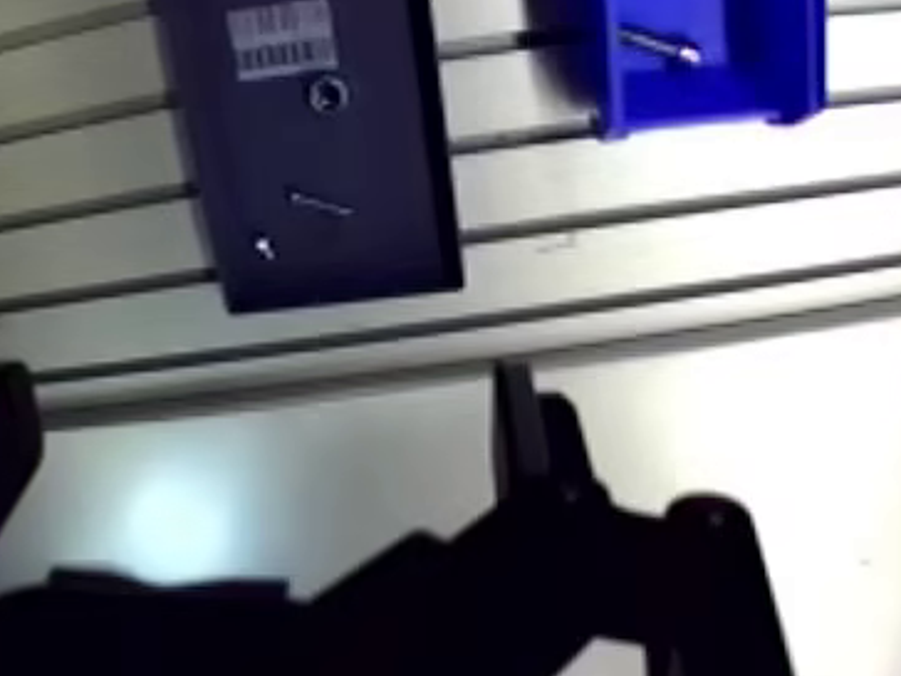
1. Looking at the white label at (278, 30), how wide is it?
~3.5 cm
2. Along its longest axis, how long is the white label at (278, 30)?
~5.1 cm
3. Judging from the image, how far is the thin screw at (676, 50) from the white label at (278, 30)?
~19.7 cm
